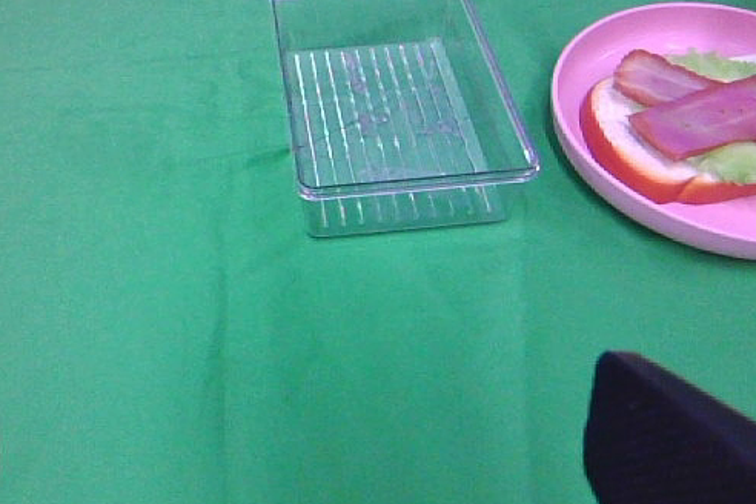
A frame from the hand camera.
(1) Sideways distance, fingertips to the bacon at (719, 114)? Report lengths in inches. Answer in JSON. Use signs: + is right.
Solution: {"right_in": 10}
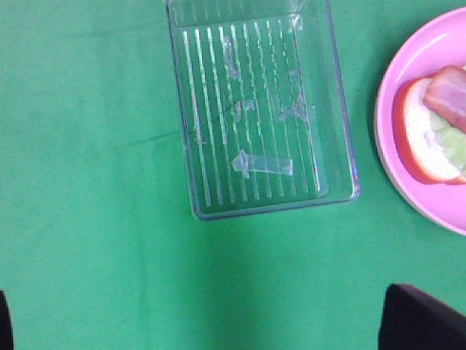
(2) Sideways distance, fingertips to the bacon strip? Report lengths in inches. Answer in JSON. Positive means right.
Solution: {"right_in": 9}
